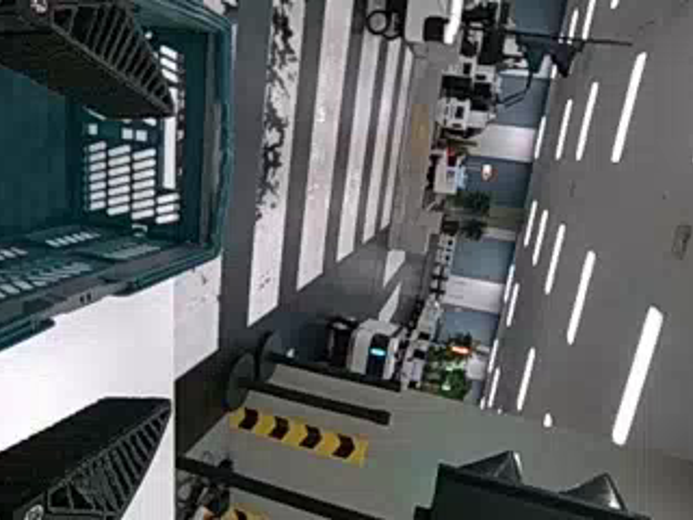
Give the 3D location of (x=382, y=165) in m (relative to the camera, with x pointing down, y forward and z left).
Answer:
(-1.072, 5.337, -0.407)

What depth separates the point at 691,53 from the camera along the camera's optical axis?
4043mm

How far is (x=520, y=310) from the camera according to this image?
35.175 feet

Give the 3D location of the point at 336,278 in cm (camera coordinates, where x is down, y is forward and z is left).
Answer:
(17.3, 442.3, 9.0)

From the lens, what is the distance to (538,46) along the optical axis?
568.9 cm

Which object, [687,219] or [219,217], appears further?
[687,219]

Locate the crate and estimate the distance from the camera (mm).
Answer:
(217, 161), 407 mm

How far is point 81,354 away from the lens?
504 mm

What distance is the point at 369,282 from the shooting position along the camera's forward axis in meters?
5.951

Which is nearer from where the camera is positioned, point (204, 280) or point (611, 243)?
point (204, 280)

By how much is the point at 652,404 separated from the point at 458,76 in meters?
6.704

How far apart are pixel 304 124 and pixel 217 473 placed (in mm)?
2026

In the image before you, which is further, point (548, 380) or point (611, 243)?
point (548, 380)

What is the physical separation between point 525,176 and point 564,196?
561.9 centimetres

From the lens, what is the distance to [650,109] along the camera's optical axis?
15.720 ft

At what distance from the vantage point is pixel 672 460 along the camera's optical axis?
2.721 meters

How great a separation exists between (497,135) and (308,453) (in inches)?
521.64

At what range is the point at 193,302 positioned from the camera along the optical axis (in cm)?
210.9
